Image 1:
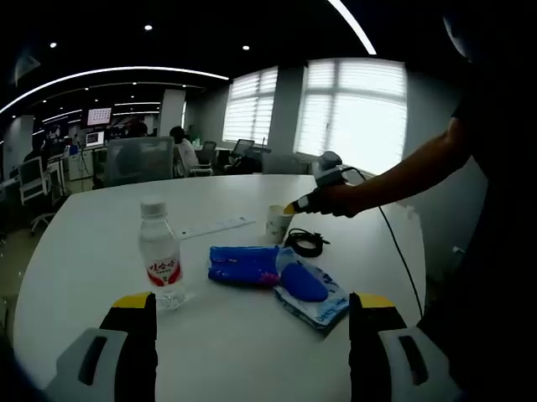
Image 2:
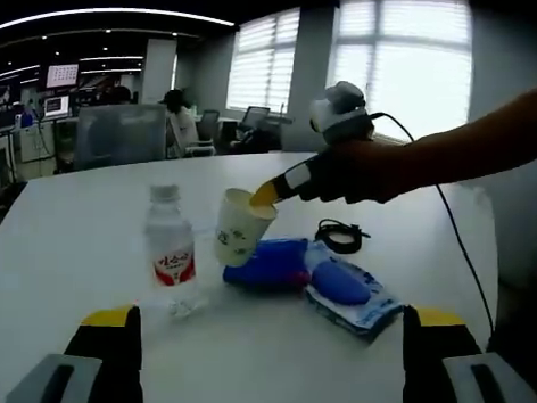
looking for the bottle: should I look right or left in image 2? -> Left.
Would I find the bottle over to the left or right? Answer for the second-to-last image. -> Left.
